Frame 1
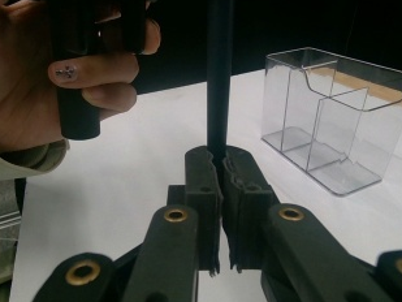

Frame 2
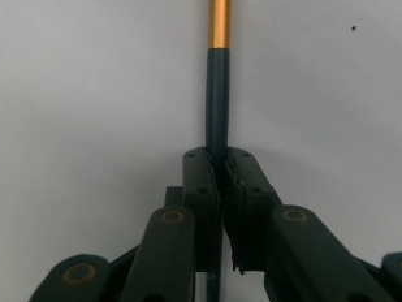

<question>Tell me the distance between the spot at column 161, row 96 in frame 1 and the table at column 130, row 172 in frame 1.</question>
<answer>About 21.0 cm.</answer>
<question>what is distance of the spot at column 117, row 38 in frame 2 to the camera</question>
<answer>About 9.8 cm.</answer>
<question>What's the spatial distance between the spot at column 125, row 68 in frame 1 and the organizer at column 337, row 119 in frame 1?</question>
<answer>About 17.2 cm.</answer>
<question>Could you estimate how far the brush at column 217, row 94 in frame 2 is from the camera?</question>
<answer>About 10.0 cm.</answer>
